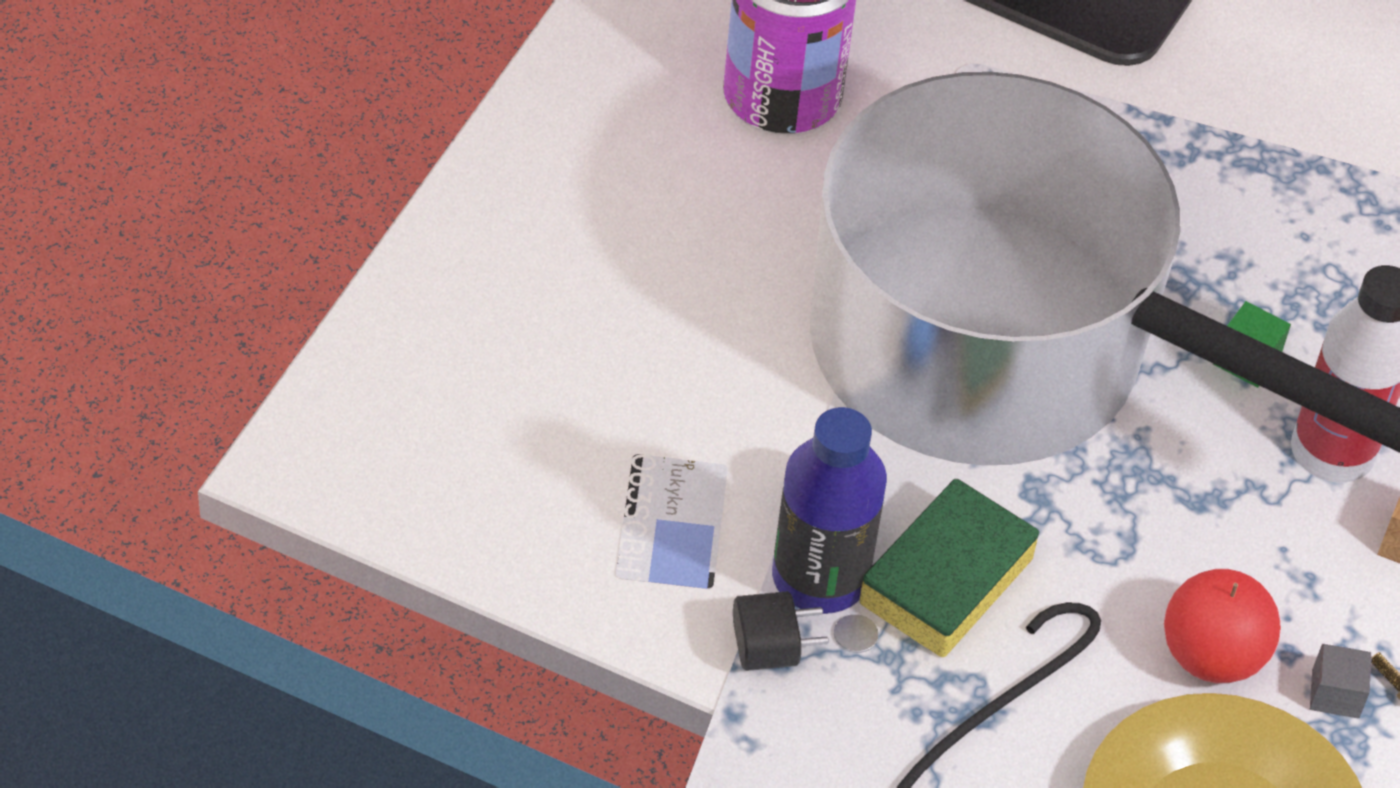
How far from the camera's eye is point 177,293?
2.80 m

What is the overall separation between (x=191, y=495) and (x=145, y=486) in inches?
1.51

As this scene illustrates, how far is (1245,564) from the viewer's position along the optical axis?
6.015 feet

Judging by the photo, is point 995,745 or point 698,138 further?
point 698,138

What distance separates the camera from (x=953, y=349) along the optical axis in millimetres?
1787

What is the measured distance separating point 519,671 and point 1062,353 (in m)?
0.90

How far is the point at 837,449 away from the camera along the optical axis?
1702 millimetres

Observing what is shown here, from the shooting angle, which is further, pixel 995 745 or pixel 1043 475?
pixel 1043 475

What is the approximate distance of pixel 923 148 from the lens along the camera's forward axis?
1932 millimetres

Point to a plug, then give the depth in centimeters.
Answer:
(770, 630), 175.4 centimeters

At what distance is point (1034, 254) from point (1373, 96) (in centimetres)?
26.8

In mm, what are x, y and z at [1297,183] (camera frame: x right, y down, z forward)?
(365, -128, 2014)

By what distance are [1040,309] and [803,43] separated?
8.27 inches

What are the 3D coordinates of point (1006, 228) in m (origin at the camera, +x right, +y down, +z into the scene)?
(0.183, -0.099, 1.971)

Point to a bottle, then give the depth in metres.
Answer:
(829, 513), 1.724 metres

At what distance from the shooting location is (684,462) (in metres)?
1.85

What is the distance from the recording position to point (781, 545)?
5.819ft

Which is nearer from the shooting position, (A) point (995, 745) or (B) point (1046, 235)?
(A) point (995, 745)

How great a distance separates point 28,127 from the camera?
290.6 cm
